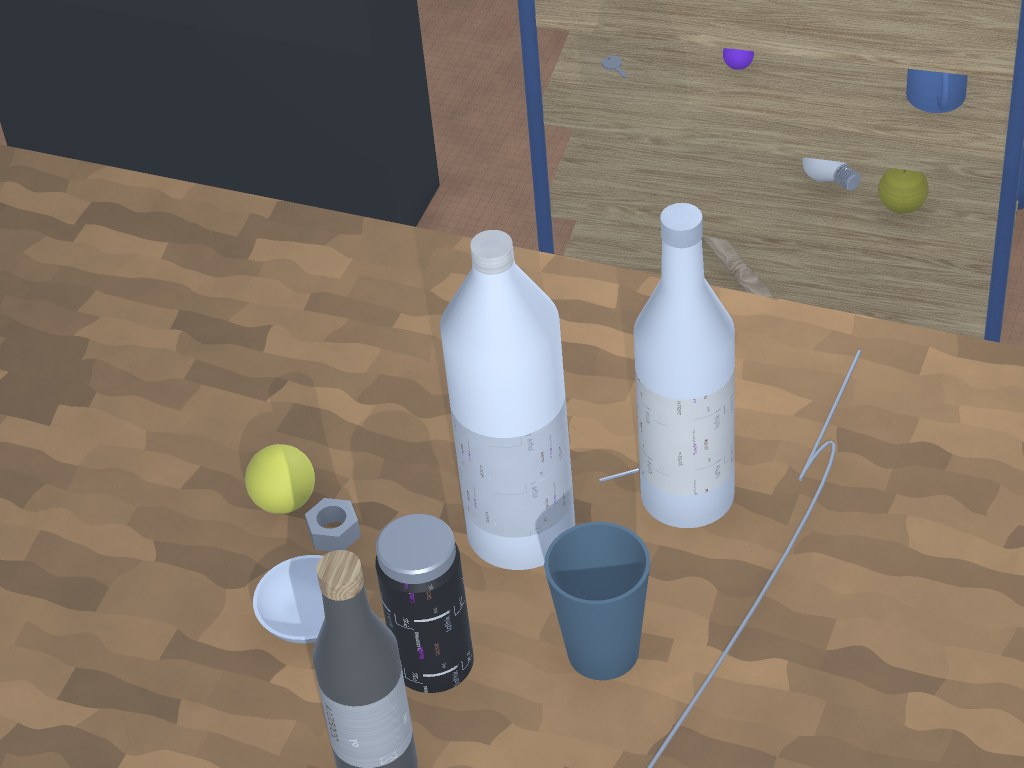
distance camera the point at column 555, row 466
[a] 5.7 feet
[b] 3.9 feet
[a] 5.7 feet
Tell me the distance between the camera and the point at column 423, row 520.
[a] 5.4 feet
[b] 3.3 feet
[a] 5.4 feet
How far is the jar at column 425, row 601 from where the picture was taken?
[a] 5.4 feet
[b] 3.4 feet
[a] 5.4 feet
